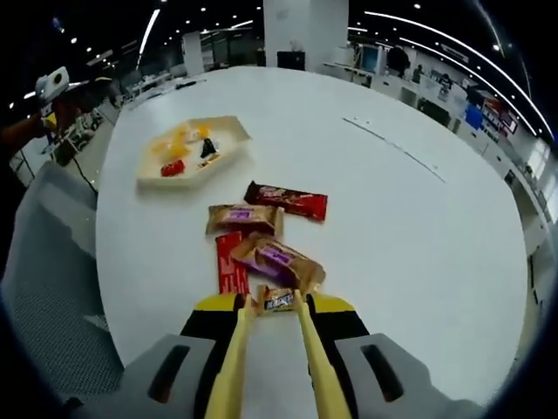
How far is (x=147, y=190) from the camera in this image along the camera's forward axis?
247 millimetres

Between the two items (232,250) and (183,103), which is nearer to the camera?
(232,250)

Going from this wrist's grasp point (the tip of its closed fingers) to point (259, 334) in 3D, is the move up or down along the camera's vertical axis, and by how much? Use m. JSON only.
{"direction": "down", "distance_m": 0.047}

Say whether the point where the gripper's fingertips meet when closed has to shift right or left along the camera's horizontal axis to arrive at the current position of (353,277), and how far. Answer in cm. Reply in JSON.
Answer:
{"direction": "right", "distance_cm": 6.4}

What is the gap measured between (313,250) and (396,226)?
4.55 inches

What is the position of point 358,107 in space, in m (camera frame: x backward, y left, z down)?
(-0.474, -0.264, -0.335)

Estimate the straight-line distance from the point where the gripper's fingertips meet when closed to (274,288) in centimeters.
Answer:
3.1

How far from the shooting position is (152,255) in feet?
0.58

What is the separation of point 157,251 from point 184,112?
1.679 ft

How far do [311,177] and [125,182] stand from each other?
1.121ft

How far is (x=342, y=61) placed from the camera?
1.75 meters

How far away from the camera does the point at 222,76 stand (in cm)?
95.9

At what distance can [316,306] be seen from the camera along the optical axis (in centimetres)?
8.6

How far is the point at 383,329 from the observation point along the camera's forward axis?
0.403 ft

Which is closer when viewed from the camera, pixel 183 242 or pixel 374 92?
pixel 183 242

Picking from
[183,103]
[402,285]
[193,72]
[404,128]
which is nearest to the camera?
[402,285]

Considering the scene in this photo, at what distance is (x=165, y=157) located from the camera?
0.891 feet

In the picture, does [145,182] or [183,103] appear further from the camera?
[183,103]

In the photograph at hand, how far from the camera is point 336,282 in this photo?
15.8cm

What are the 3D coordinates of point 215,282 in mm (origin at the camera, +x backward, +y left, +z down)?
(-161, 57, 66)

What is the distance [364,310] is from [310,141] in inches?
11.14

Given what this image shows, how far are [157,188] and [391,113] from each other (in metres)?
0.71

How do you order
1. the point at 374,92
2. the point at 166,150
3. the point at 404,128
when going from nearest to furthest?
the point at 166,150
the point at 404,128
the point at 374,92

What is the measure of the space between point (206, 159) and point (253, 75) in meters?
0.94

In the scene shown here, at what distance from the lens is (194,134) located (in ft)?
1.03

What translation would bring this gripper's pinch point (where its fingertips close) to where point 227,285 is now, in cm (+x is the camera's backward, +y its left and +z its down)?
(-2.1, 5.4, 0.8)

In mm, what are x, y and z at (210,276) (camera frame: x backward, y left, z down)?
(-164, 64, 62)
